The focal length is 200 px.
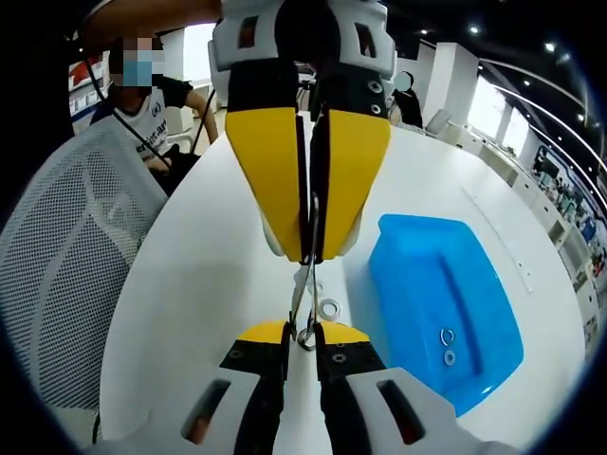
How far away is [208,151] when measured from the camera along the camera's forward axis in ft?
1.137

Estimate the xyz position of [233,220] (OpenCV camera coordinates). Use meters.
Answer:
(-0.081, -0.012, 0.215)

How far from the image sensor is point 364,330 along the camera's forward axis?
0.467 ft

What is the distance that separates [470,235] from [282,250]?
0.212m

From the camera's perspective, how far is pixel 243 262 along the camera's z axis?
17.8cm

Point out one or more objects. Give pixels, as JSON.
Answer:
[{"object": "tweezers", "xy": [305, 285]}, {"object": "washer", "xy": [305, 337]}]

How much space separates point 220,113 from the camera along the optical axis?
11.043 ft

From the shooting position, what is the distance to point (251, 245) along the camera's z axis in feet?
0.633

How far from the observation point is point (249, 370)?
0.188 feet

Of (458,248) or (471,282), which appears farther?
(458,248)

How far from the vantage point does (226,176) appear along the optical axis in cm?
27.9

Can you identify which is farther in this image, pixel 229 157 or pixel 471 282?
pixel 229 157

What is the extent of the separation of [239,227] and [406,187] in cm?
27.8

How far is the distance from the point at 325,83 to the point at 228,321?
0.160 meters

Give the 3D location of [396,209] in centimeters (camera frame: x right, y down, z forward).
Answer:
(12.8, -3.1, 26.2)

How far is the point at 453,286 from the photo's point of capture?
171 millimetres

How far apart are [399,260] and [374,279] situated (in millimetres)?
52

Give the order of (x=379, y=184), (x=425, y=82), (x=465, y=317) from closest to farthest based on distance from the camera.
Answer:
(x=465, y=317), (x=379, y=184), (x=425, y=82)
